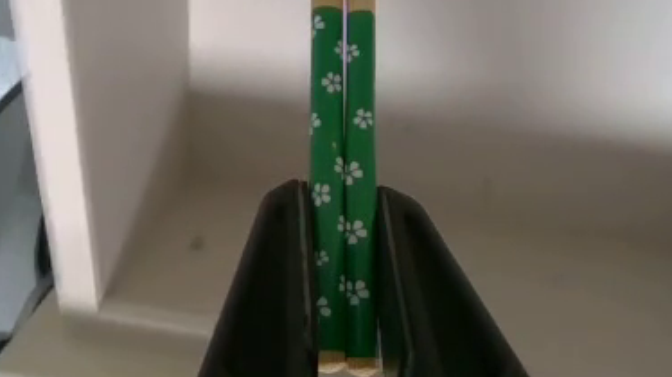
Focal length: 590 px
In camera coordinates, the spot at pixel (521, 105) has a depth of 32.2 centimetres.
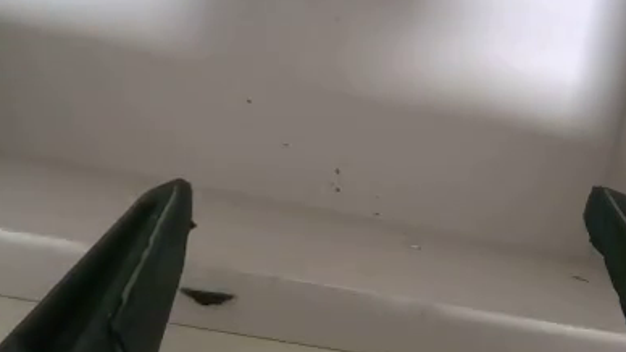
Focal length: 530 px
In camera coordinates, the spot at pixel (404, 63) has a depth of 25.9 centimetres.
